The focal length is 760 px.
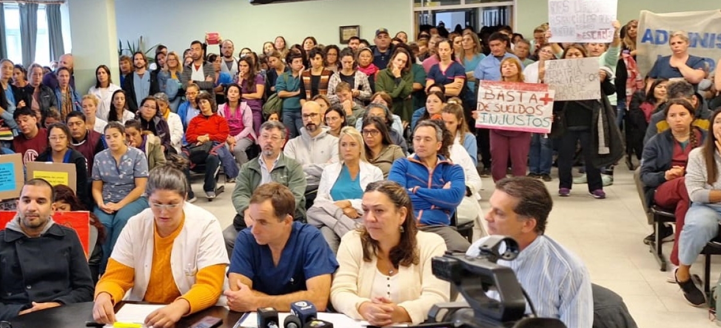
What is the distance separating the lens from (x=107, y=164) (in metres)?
5.53

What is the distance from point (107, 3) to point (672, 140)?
26.7 ft

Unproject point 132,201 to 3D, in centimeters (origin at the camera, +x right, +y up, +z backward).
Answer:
(-164, -27, -547)

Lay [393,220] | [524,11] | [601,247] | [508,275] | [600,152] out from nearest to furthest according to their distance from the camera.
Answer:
[508,275] → [393,220] → [601,247] → [600,152] → [524,11]

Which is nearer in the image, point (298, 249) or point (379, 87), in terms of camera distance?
point (298, 249)

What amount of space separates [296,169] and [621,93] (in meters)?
4.96

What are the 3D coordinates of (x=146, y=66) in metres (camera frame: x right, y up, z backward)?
(-2.93, 1.33, -10.41)

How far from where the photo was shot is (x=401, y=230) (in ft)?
10.3

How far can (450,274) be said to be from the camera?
1.73 m

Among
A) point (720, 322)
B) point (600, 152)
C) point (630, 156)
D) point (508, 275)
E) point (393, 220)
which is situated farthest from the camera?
point (630, 156)

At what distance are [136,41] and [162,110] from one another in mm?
7714

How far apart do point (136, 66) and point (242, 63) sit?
170cm

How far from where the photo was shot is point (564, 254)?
2.39 metres

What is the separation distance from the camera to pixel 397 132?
250 inches

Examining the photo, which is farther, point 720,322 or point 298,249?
point 720,322

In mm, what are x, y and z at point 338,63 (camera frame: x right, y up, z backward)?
(-262, 1201, -9148)

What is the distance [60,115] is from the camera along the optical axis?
8.34 meters

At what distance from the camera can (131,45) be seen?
15.1 meters

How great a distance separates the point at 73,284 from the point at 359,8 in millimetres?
10136

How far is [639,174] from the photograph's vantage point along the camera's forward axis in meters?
5.31

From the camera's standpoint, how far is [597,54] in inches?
294

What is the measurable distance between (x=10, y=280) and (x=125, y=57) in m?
7.22

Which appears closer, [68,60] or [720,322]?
[720,322]
